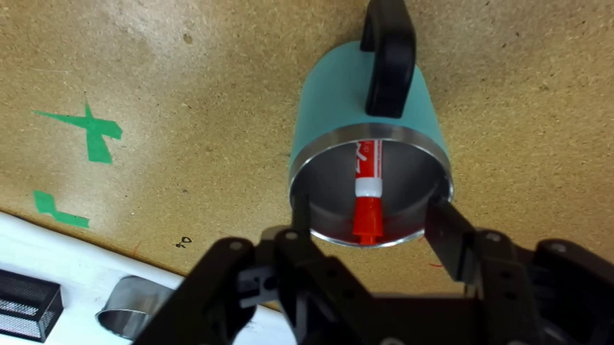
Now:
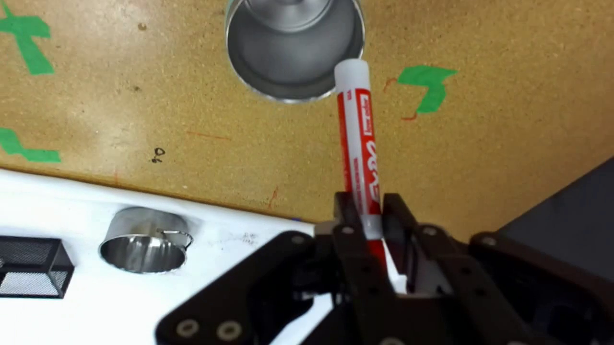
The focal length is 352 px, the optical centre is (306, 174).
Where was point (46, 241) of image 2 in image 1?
[46, 284]
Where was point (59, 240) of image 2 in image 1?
[58, 285]
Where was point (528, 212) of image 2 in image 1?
out of view
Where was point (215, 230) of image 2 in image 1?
hidden
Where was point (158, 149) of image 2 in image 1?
[185, 238]
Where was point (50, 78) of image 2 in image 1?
[105, 166]
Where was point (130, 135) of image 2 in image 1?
[163, 222]
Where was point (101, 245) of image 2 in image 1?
[101, 312]
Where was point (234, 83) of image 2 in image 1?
[279, 206]
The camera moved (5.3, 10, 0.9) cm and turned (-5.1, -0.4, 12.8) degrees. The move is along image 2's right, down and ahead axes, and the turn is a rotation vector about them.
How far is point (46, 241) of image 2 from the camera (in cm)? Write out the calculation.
In image 1: (46, 284)
Lens distortion: small
With the camera's turn undone = (46, 284) rotated by (5.1, 0.4, -12.8) degrees = (84, 302)
Disparity in y = 302 - 241 = 61 px
Pixels from centre = 302 - 174 = 128 px
Depth = (focal length * move down - pixels from centre * move ahead) / disparity = (352 * 10 - 128 * 0.9) / 61 = (3520 - 115.2) / 61 = 3404.8 / 61 = 55.8 cm
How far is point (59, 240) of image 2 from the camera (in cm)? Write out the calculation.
In image 1: (58, 285)
Lens distortion: small
With the camera's turn undone = (58, 285) rotated by (5.1, 0.4, -12.8) degrees = (95, 301)
Disparity in y = 301 - 240 = 61 px
Pixels from centre = 301 - 174 = 127 px
Depth = (focal length * move down - pixels from centre * move ahead) / disparity = (352 * 10 - 127 * 0.9) / 61 = (3520 - 114.3) / 61 = 3405.7 / 61 = 55.8 cm
